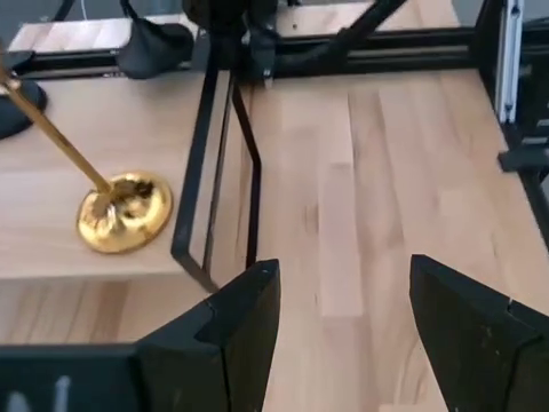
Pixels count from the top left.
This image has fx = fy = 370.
Query: To line the hand up with the gold stem, how far left or right, and how far up or down? Use mm. A rough figure will do. Count left and down as positive.
Result: (+149, -37)
Query: To line the hand up with the black holder located at (159, 46), how far left or right, and how far up or down? Use mm. A rough figure will do. Positive means left and down.
Result: (+143, -79)
